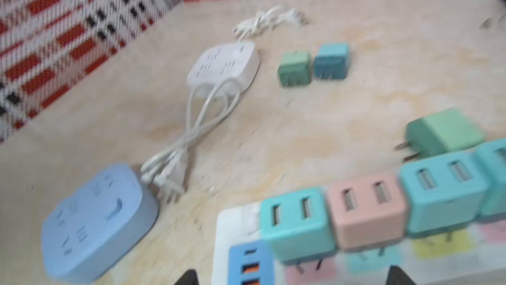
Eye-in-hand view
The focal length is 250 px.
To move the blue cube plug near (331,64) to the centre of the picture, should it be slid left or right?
left
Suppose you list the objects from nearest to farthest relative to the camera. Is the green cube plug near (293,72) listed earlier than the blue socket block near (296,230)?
no
